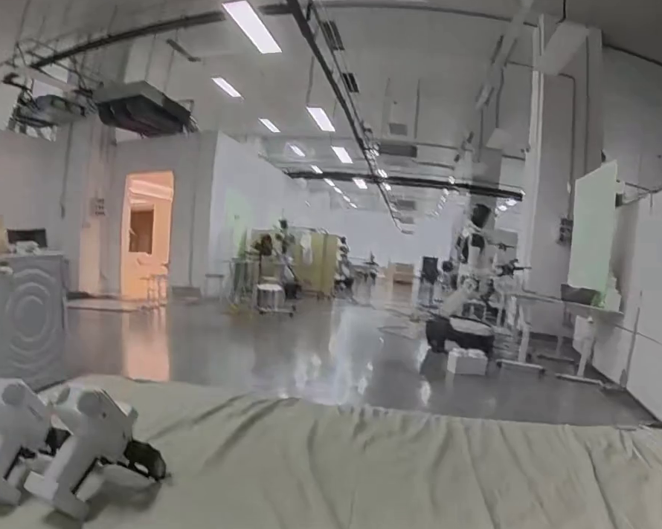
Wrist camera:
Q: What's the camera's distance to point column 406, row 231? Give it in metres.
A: 7.22m
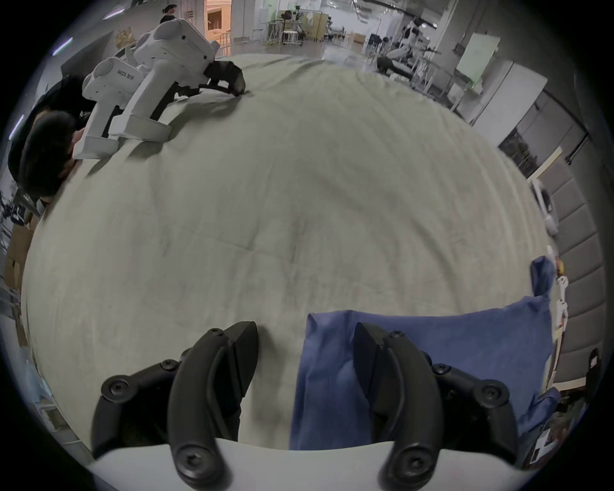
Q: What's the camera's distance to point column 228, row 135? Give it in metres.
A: 0.18m
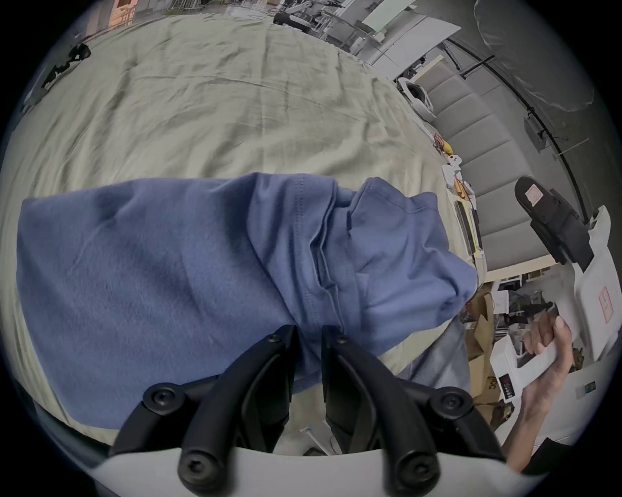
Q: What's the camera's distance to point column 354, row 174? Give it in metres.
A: 0.19m
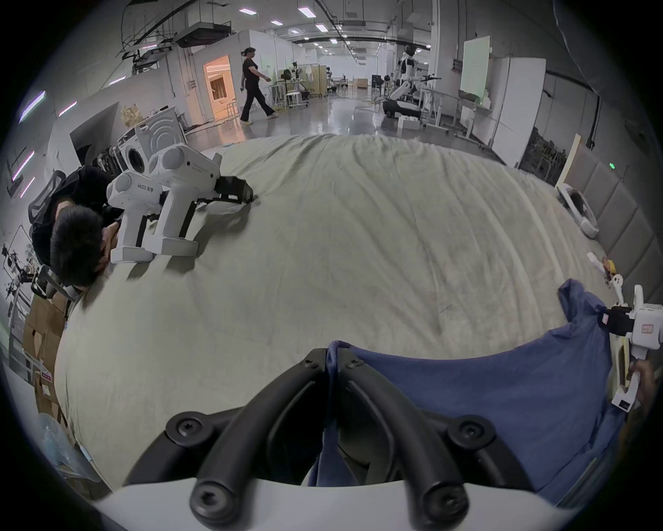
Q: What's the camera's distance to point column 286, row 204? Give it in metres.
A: 0.35m
